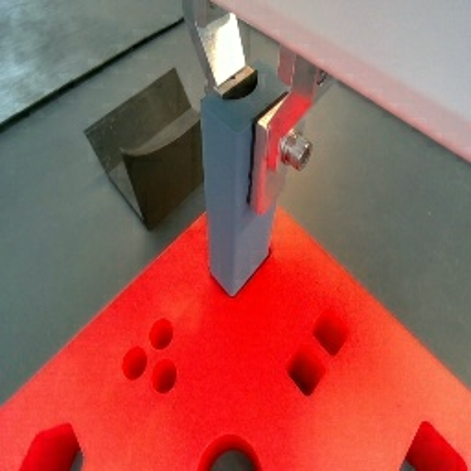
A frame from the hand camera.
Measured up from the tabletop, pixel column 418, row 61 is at 19.0 cm.
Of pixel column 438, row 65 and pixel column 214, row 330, pixel column 438, row 65 is higher.
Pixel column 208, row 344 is 5.0 cm above the tabletop.
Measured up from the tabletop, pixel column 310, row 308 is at 5.0 cm.
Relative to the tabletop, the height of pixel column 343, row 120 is 0.0 cm.
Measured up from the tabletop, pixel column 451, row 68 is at 19.1 cm.
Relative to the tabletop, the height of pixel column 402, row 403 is 5.0 cm.
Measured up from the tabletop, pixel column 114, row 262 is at 0.0 cm.
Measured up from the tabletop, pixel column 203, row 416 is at 5.0 cm.
